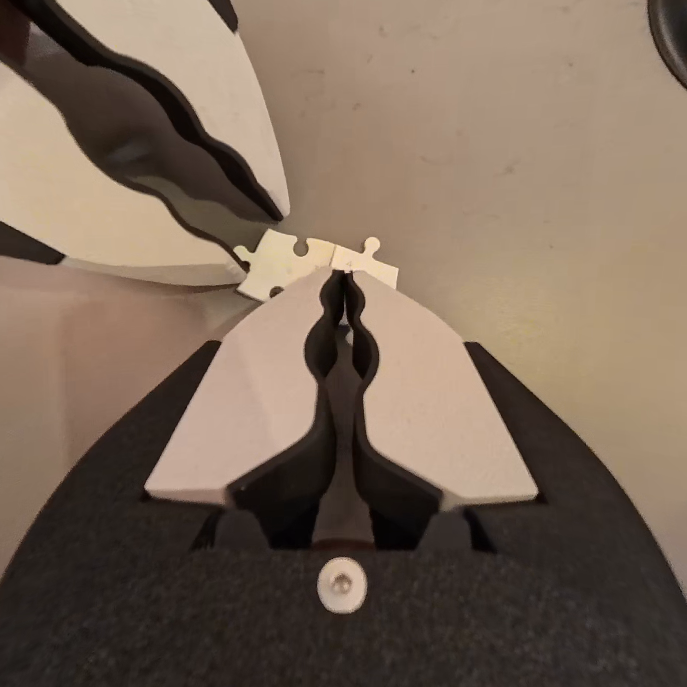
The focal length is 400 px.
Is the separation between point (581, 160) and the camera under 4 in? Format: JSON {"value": false}
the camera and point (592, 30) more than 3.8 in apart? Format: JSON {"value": true}
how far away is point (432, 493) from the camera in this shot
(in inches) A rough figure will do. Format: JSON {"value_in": 3}
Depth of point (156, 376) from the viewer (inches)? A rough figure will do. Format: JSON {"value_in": 6}
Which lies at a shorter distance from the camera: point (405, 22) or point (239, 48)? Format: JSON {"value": "point (239, 48)"}
